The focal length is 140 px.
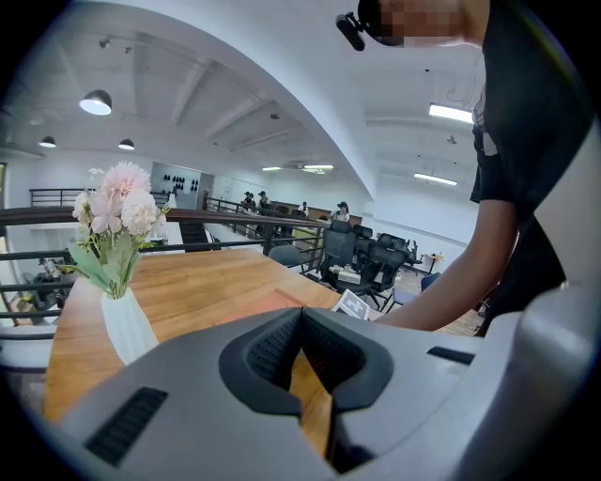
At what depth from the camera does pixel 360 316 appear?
232 millimetres

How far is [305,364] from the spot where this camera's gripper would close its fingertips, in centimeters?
31.4

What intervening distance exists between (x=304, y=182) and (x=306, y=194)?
1.825ft

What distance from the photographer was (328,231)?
1.991 metres

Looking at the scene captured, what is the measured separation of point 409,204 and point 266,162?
20.964ft

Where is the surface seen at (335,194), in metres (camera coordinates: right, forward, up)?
(1.421, 5.561, 1.841)

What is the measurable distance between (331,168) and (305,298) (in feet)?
19.077

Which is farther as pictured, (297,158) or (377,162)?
(297,158)

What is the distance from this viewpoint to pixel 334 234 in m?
1.999

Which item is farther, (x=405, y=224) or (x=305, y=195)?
(x=305, y=195)

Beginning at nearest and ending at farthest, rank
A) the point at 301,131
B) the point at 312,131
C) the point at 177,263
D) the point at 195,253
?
the point at 177,263, the point at 195,253, the point at 312,131, the point at 301,131

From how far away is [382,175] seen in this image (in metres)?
4.957

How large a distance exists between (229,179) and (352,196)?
18.053ft

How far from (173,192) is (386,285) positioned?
7560 mm

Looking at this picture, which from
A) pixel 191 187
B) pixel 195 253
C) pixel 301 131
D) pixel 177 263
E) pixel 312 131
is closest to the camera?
pixel 177 263

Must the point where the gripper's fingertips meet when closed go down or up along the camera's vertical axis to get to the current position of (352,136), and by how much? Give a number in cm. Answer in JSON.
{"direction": "up", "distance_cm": 209.4}

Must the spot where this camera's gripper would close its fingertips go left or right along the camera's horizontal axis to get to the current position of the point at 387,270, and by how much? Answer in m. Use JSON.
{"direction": "right", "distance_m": 1.255}

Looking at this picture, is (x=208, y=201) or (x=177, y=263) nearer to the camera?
(x=177, y=263)

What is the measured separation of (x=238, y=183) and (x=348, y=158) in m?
5.364

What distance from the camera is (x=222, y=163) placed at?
5621 millimetres

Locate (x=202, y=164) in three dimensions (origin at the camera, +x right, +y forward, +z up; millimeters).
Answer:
(-4258, 5008, 3255)

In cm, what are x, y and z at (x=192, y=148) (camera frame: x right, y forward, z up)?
(-446.6, 439.3, 374.7)

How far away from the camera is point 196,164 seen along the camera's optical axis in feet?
15.828

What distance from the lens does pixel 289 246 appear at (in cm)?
133.2

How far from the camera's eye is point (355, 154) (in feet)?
8.607

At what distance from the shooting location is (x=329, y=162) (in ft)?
17.686

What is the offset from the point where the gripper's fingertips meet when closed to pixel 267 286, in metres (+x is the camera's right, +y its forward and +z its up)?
(-0.163, 0.516, -0.159)
